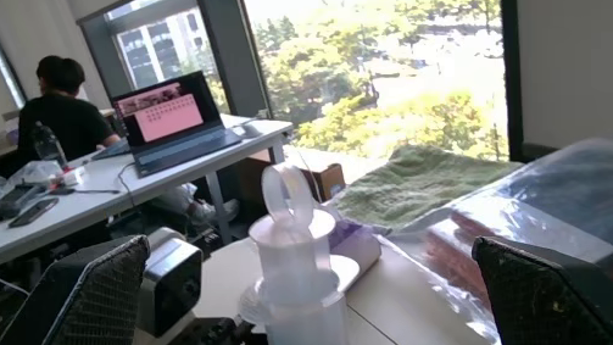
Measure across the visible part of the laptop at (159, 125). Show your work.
True size ≈ 32.1 cm
Edges: (128, 137), (216, 106)
Size in the image = √((216 - 128)² + (137 - 106)²) = 93 px
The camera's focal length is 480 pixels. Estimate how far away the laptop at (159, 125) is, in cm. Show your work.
Distance from the camera = focal length · true size / size in the image = 480 · 32.1 / 93 = 165.7 cm
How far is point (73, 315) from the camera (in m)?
0.07
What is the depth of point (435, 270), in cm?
54.3
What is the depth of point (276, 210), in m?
0.24
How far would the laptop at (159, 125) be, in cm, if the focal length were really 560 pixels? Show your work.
Distance from the camera = focal length · true size / size in the image = 560 · 32.1 / 93 = 193.3 cm
